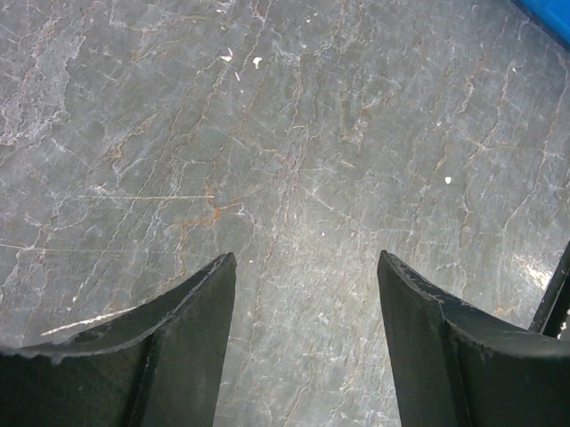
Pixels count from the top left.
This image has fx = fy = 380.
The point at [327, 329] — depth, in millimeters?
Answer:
306 mm
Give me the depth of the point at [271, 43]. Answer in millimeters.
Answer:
331 mm
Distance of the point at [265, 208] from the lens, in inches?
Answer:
12.2 in
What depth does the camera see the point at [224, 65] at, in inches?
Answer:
12.5 in
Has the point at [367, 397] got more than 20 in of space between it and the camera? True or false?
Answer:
false
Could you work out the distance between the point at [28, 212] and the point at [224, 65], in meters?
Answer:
0.180 m
